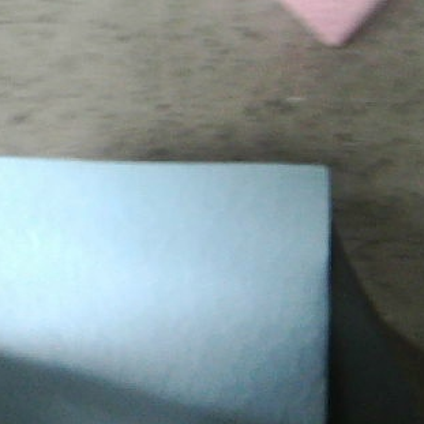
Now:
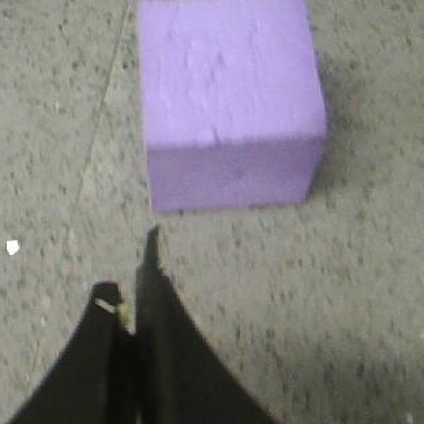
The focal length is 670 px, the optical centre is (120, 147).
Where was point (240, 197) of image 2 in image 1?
out of view
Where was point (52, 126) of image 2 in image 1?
out of view
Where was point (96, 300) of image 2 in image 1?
on the gripper
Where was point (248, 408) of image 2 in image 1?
on the gripper
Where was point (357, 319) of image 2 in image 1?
out of view
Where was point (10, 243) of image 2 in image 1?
out of view
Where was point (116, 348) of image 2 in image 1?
on the gripper
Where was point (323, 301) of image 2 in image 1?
out of view
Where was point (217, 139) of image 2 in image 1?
out of view
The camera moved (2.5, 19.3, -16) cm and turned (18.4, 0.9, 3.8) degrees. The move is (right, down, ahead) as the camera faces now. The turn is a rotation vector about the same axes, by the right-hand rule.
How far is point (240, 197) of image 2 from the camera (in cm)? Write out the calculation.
Same point in image 1: out of view, so can't triangulate
Estimated depth: about 25.0 cm
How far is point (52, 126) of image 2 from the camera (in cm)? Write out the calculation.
Same point in image 1: out of view, so can't triangulate
Estimated depth: about 28.7 cm
